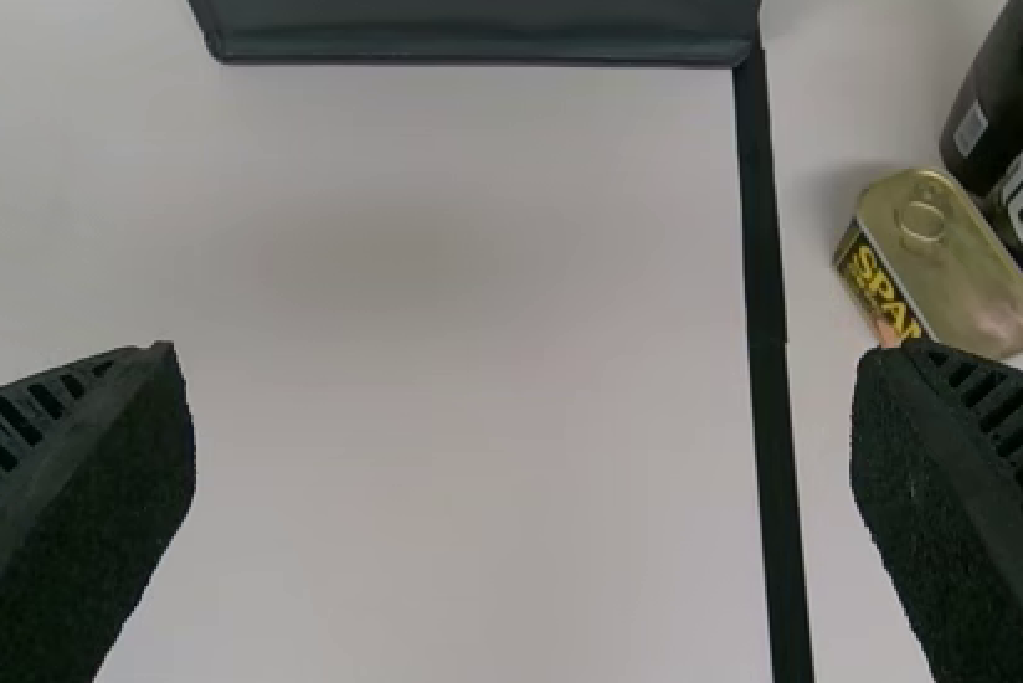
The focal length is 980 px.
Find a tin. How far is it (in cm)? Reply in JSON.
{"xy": [944, 262], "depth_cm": 44.1}
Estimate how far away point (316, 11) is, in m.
0.492
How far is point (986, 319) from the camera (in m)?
0.429
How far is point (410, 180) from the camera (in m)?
0.500
